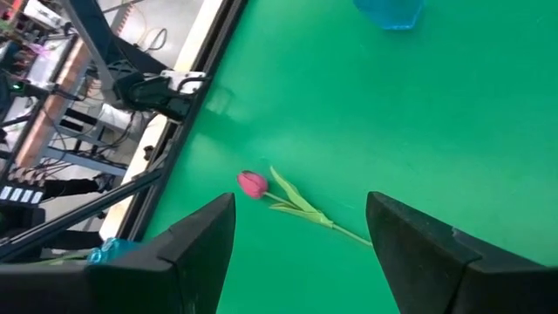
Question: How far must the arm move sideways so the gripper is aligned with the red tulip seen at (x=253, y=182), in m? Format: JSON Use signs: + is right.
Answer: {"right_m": -0.045}

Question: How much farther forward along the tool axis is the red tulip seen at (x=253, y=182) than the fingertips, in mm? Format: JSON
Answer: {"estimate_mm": 260}

